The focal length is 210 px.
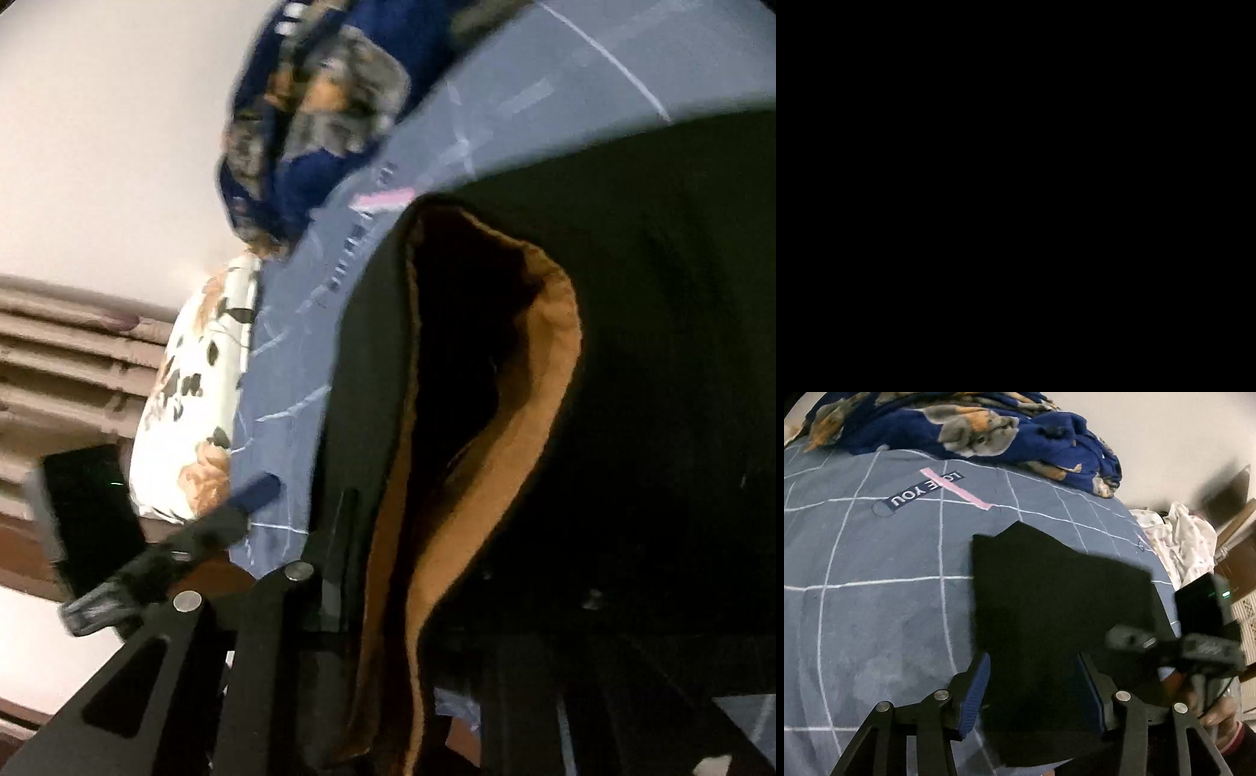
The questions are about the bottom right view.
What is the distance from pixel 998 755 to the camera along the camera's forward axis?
0.127 m

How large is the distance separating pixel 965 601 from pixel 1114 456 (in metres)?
0.699

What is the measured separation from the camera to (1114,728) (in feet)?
0.177

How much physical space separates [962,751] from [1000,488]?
0.357 meters

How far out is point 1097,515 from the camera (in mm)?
472

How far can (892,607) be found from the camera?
6.11 inches

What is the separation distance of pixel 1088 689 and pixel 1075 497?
0.474 metres

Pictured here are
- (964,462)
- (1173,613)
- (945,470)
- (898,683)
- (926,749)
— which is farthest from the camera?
(1173,613)

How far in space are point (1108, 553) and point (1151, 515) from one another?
2.503 feet

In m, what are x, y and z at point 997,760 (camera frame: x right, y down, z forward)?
(-0.022, 0.145, 0.124)

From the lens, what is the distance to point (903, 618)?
6.14 inches

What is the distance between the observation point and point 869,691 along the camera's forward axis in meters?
0.110

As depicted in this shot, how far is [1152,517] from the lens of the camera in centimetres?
87.7

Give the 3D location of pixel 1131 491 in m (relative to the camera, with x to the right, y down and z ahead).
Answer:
(0.529, -0.464, 0.827)

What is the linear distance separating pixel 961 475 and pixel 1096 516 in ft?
1.081

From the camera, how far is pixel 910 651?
14.5 cm

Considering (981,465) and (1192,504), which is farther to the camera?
(1192,504)

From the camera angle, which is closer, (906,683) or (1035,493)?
(906,683)

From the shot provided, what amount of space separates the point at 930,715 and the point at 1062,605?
0.179 meters

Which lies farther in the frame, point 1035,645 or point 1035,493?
point 1035,493

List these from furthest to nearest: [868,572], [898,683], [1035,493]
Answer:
1. [1035,493]
2. [868,572]
3. [898,683]

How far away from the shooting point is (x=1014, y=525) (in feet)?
0.865

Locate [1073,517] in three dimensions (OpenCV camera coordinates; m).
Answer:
(0.108, -0.139, 0.396)
